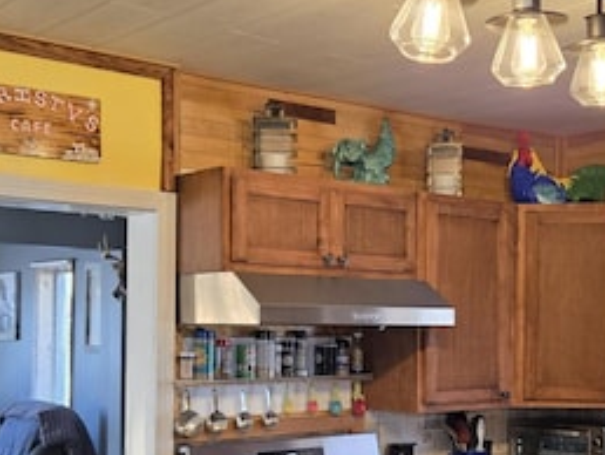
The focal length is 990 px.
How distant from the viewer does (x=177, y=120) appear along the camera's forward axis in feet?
10.9

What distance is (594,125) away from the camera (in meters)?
4.09

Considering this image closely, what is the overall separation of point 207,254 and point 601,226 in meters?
1.57

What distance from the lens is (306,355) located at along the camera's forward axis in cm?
354

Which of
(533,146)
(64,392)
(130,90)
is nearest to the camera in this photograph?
(130,90)

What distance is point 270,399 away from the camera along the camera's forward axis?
3.43 m

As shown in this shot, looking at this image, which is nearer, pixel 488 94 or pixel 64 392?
pixel 488 94

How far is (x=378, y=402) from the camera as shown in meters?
3.65

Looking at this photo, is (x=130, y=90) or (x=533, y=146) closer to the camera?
(x=130, y=90)

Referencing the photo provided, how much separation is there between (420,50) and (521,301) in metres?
2.15

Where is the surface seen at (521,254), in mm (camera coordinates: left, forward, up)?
(-857, 3821, -104)

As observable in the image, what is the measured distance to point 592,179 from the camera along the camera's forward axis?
13.0ft

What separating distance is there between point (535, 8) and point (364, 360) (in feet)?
6.65

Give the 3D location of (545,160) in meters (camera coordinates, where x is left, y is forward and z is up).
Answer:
(-1.07, 4.34, 0.29)

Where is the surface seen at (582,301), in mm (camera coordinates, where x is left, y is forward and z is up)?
(-1085, 3745, -282)

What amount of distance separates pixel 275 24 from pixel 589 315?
1.72 metres

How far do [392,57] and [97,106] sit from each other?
917mm

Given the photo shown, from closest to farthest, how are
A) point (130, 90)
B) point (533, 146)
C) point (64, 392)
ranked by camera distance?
1. point (130, 90)
2. point (533, 146)
3. point (64, 392)

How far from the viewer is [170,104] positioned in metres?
3.31

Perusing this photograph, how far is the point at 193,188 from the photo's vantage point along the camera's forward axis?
3234 millimetres

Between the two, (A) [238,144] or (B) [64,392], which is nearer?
(A) [238,144]

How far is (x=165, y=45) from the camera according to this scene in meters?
3.10

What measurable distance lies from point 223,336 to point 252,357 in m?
0.13
